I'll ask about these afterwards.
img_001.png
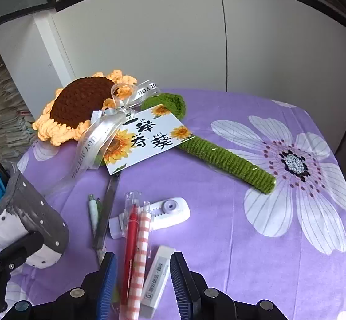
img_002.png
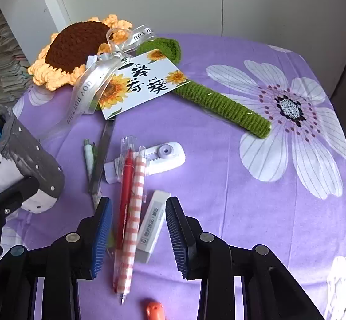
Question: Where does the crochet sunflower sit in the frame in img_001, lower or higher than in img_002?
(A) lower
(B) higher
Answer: A

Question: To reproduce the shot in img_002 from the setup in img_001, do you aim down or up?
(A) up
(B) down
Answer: B

